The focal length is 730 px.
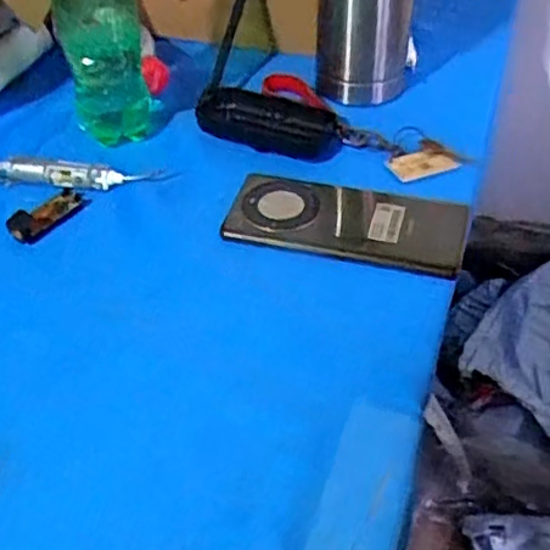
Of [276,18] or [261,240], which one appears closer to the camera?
[261,240]

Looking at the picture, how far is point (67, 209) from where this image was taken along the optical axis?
0.529 m

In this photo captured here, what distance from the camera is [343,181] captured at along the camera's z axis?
0.543 metres

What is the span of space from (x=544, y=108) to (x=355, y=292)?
1.785 feet

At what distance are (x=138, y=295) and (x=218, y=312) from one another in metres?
0.056

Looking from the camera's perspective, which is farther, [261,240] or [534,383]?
[534,383]

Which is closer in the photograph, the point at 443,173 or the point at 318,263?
the point at 318,263

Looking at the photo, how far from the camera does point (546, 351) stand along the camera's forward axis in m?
0.998

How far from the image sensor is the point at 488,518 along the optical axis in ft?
3.186

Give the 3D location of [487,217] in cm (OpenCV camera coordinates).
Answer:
(30.1, -8.2, 103.5)

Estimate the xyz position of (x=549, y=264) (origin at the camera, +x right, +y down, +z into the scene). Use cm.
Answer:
(38.0, -1.4, 101.0)

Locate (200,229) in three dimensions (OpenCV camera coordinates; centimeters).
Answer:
(-5.3, -3.3, 51.6)

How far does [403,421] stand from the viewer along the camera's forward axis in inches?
15.62

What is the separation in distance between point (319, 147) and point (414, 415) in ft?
0.829

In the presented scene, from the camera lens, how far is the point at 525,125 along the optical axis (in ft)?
2.969

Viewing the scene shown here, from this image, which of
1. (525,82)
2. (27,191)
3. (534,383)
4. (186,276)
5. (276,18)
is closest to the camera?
(186,276)

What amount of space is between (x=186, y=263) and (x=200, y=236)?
28mm

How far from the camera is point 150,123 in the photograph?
0.598m

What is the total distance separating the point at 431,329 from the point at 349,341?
0.165 ft

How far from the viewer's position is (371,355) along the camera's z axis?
1.414 feet

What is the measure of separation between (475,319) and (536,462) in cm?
21.4

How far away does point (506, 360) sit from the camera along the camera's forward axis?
998mm

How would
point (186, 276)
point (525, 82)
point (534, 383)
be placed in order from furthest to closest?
point (534, 383) > point (525, 82) > point (186, 276)
